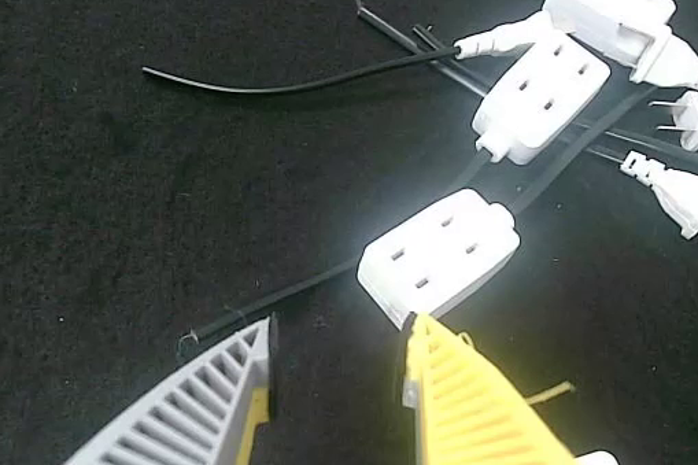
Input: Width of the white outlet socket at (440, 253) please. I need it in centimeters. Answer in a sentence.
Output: To fit around the white outlet socket at (440, 253), the fingers should spread 3.1 cm.
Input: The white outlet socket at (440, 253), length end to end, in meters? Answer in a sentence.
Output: The overall length of the white outlet socket at (440, 253) works out to 0.056 m.
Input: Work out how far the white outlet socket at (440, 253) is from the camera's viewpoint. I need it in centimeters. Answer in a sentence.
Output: The distance between the lens and the white outlet socket at (440, 253) is 19.9 cm.
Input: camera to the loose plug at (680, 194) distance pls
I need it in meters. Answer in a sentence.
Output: Looking through the camera, the loose plug at (680, 194) is about 0.235 m away.
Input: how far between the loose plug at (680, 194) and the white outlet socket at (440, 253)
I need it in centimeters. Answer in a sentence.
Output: The loose plug at (680, 194) and the white outlet socket at (440, 253) are 10.4 cm apart.
